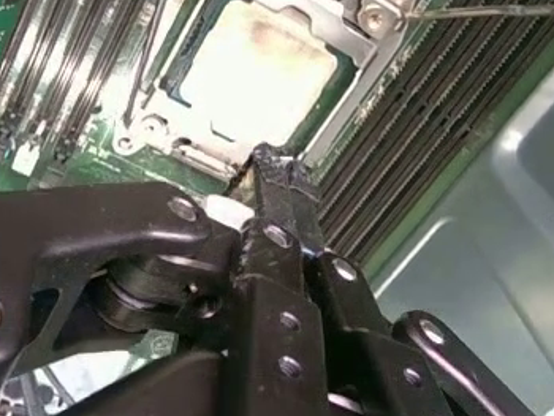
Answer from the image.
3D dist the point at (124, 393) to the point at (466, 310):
168 mm
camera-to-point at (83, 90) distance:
214 mm
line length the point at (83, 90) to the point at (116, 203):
125 mm
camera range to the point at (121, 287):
104 mm
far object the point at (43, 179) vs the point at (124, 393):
The point at (43, 179)
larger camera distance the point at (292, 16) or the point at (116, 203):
The point at (292, 16)
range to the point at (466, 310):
218 mm
